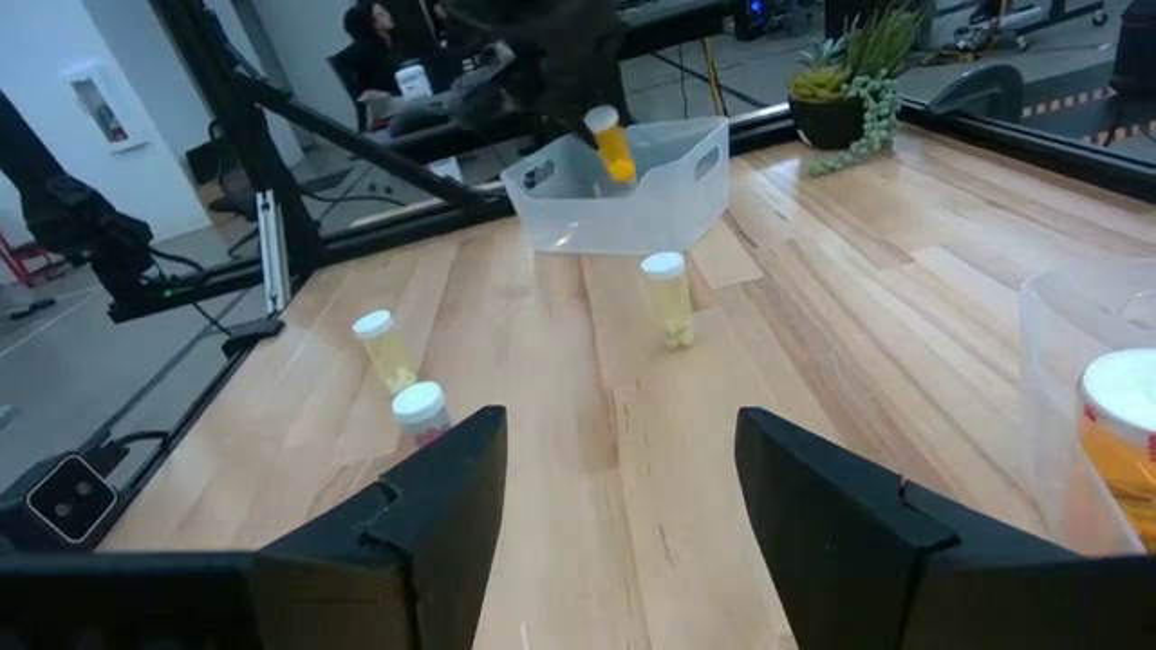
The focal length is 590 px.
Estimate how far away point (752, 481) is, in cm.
9.8
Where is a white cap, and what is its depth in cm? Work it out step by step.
Pixel: (419, 399)
Edges: (395, 414), (441, 391)
Span in the image = √((441 - 395)² + (414 - 391)²) = 51 px
Actual span ≈ 2.6 cm
Distance = focal length × actual span / span in the image = 590 × 2.6 / 51 = 30.1 cm
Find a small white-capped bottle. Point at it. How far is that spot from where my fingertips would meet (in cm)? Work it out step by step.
Where the fingertips would meet: pixel (630, 428), depth ≈ 10.9 cm
Small white-capped bottle: pixel (663, 268), depth ≈ 35.7 cm
Forward = object depth - fingertip depth = 35.7 - 10.9 = 24.8 cm
Right of the fingertips ≈ 4.4 cm
Down from the fingertips ≈ -5.5 cm
Distance = √(forward² + right² + down²) = √(24.8² + 4.4² + (-5.5)²) = 25.8 cm
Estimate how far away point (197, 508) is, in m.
0.370
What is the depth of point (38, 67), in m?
4.460
